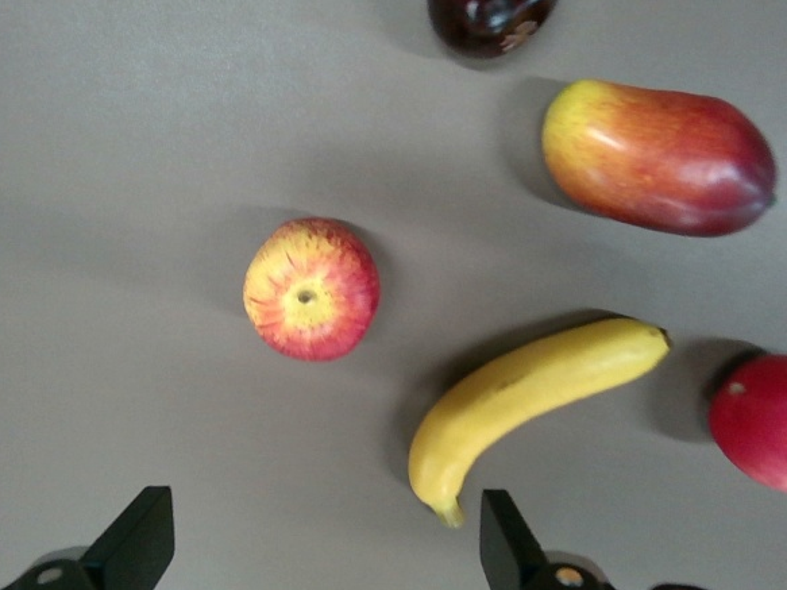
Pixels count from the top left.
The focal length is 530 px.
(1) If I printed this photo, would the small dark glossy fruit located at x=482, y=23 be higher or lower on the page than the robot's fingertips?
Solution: Higher.
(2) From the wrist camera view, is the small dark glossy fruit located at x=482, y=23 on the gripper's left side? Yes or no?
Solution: No.
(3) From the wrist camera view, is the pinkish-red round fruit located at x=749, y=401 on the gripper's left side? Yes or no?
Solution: No.
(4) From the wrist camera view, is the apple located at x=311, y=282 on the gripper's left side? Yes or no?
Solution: Yes.
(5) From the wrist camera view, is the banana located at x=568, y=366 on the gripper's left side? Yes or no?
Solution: No.
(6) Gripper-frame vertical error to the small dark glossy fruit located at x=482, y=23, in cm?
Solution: 18.9 cm up.
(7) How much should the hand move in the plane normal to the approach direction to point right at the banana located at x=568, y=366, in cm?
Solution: 13.2 cm right, 2.2 cm up.
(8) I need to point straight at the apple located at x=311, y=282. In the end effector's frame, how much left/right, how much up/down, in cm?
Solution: 1.4 cm left, 7.1 cm up.
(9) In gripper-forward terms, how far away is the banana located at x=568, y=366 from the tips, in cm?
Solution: 14.2 cm.
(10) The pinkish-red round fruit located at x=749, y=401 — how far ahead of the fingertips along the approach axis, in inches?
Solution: 5.3 in.
